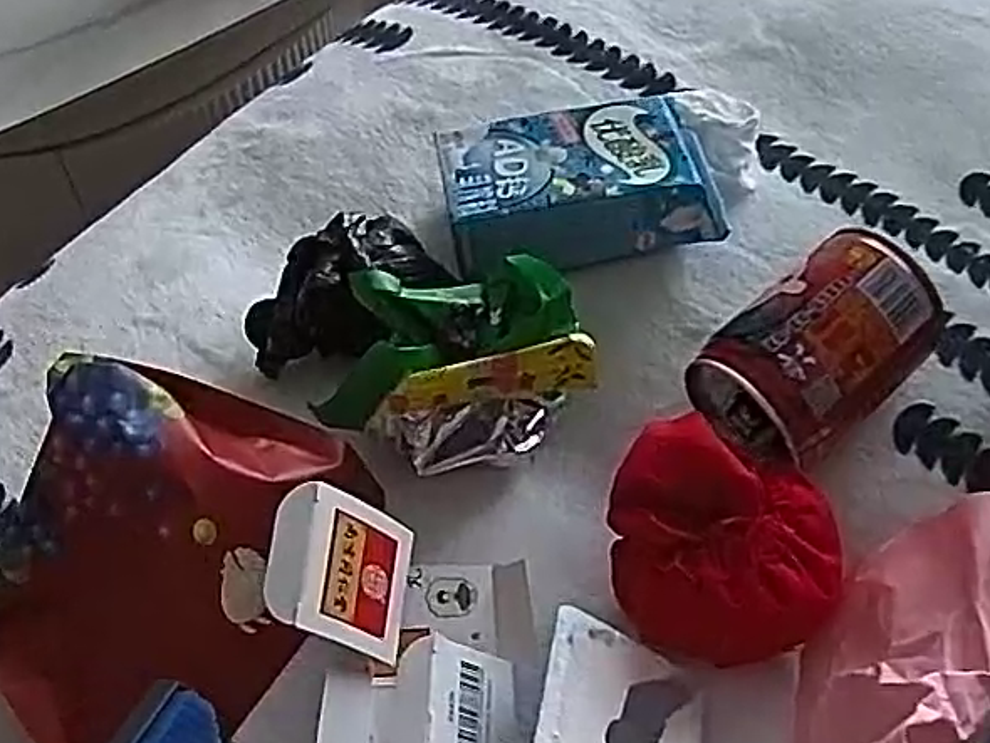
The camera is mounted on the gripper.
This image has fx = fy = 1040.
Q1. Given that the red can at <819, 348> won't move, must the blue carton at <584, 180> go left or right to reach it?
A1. Right

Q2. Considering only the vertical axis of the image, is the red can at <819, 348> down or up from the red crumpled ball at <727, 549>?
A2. Up

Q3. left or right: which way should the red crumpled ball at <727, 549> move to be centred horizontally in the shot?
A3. Left

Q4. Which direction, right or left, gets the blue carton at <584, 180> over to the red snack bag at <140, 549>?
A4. Left

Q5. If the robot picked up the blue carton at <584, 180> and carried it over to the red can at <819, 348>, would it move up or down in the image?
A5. Down

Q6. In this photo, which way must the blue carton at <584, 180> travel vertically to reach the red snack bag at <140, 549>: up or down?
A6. Down

